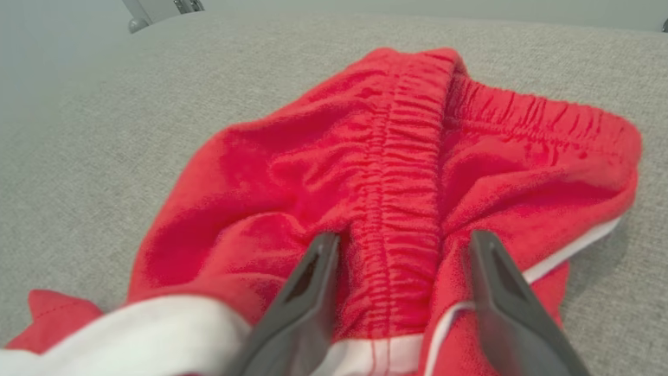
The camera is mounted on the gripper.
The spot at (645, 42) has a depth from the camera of 0.189m.
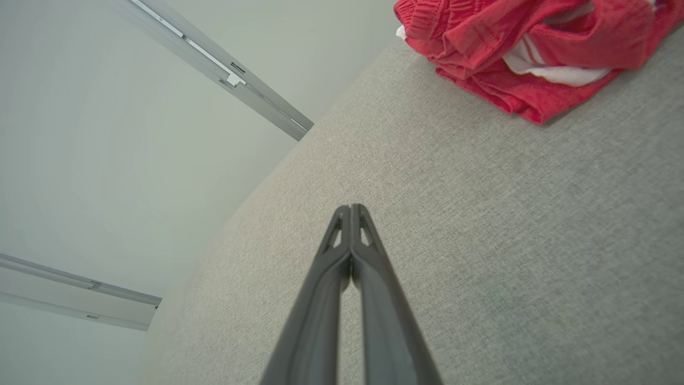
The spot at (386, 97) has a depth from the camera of 0.287m.
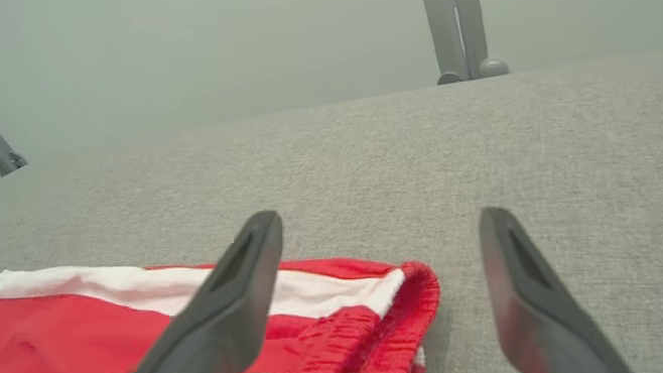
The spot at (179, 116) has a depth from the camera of 0.869m.
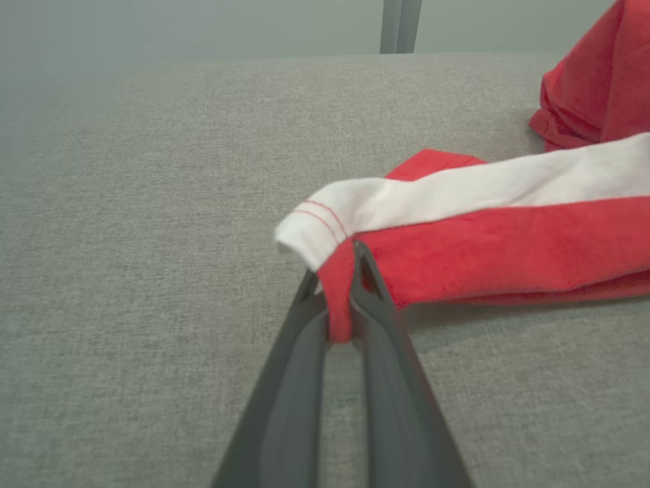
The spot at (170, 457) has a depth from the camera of 0.102m.
